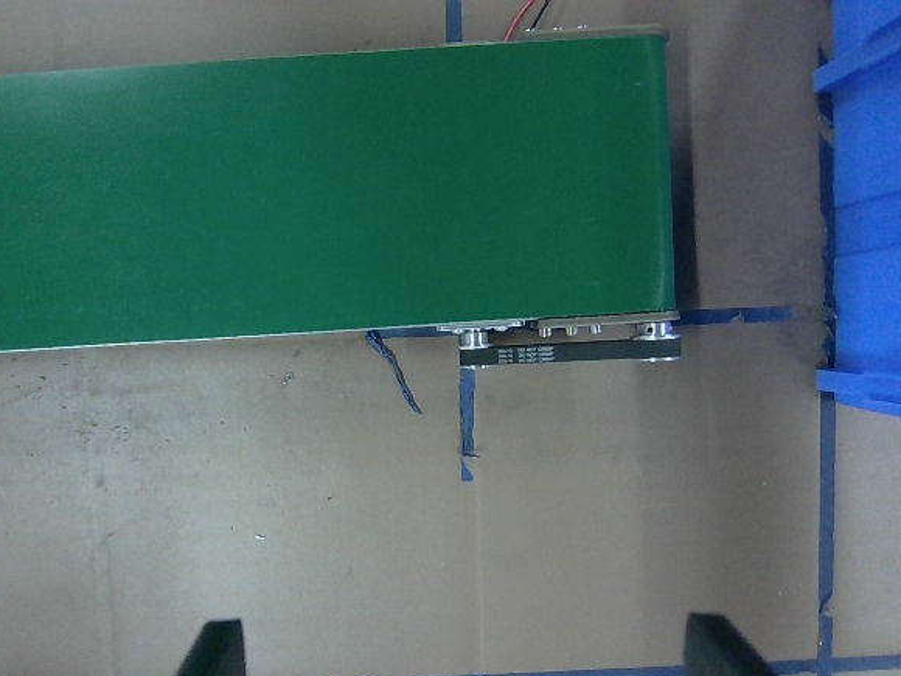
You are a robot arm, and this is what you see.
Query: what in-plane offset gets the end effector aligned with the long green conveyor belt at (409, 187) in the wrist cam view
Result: To point right at the long green conveyor belt, I need to shift 1.1 cm left and 13.2 cm up.
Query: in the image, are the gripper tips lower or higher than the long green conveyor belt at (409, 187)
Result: The gripper tips are lower in the image.
